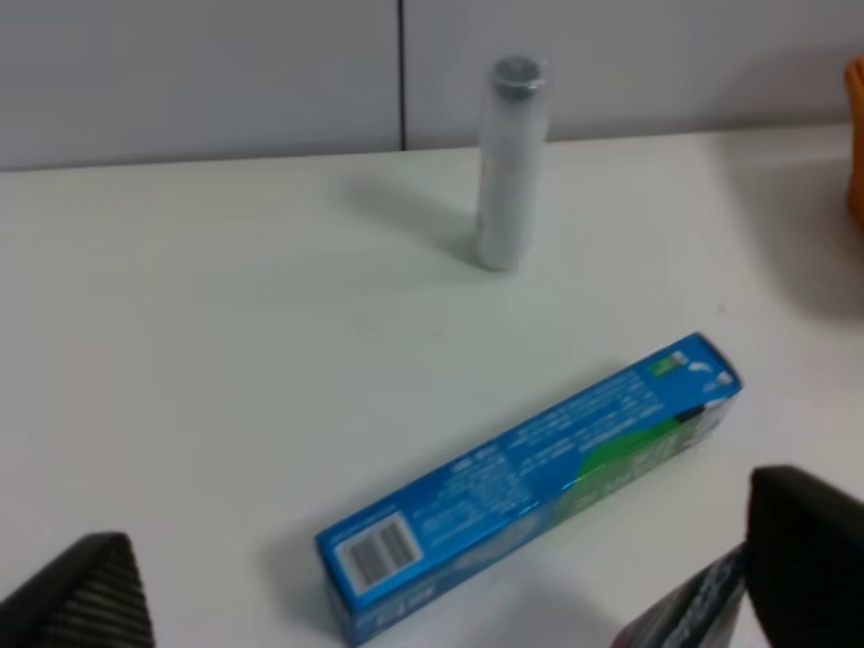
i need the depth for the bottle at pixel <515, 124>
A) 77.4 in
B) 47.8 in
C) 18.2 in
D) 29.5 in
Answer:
C
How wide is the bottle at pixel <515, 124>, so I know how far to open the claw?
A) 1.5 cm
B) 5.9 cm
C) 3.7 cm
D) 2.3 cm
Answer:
C
